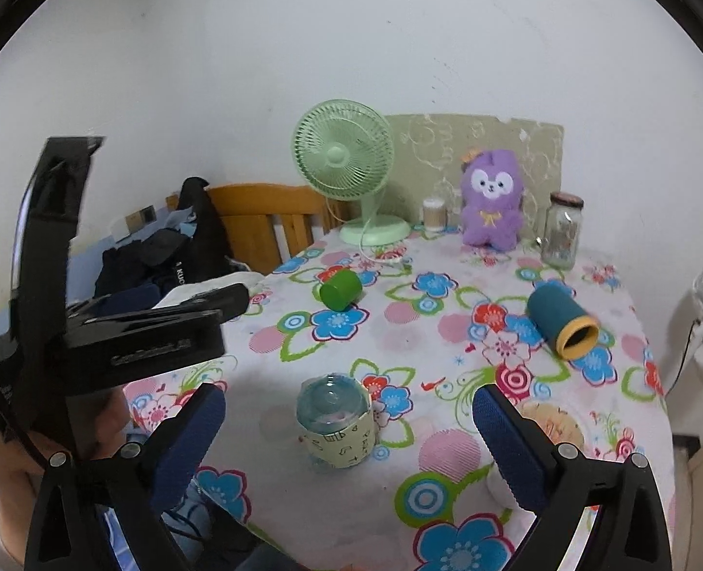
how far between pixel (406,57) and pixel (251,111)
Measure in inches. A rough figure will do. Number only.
21
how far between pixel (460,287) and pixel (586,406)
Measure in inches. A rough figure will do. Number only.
11
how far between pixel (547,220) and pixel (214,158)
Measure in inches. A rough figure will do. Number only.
44
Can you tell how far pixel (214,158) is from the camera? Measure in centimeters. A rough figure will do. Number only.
100
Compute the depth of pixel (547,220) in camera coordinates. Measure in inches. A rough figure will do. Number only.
19
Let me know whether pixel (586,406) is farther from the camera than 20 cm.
yes
